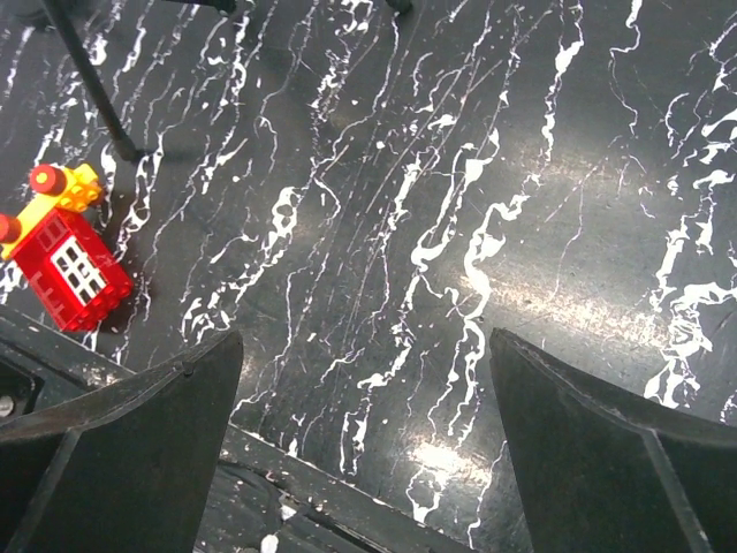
Pixel (97, 491) is at a depth of 7.1 cm.
Looking at pixel (230, 400) and pixel (240, 48), the camera sits closer to pixel (230, 400).
The estimated depth of pixel (719, 393) from the camera is 27.3 cm.
Measured point to point, pixel (719, 393) and pixel (365, 51) are 36.6 cm apart.
Of pixel (365, 51) and pixel (456, 423), nearest the camera position is pixel (456, 423).
